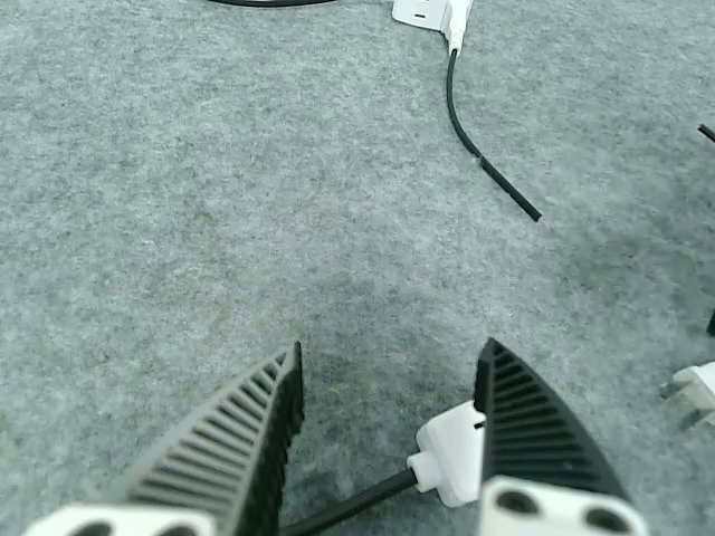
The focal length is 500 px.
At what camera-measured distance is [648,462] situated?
0.642 feet

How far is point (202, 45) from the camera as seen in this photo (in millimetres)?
306

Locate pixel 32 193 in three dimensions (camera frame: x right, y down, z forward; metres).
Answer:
(-0.144, -0.034, 0.226)

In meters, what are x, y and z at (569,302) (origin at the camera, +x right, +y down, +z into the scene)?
(0.099, 0.015, 0.235)

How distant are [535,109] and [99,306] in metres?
0.268

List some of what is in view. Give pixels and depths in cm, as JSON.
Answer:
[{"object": "socket block", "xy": [449, 453], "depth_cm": 16.7}]

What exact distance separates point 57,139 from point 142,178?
4.9 centimetres

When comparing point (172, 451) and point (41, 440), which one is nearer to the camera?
point (172, 451)

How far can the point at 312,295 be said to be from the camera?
0.216 meters

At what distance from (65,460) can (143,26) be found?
256mm

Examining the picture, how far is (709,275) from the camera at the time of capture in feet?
0.846

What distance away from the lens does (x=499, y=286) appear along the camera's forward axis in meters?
0.234

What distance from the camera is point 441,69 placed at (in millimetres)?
325

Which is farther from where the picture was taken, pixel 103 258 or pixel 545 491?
pixel 103 258

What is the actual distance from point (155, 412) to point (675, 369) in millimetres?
216

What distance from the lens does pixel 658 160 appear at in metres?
0.305

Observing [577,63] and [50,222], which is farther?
[577,63]

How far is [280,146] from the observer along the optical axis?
0.266m
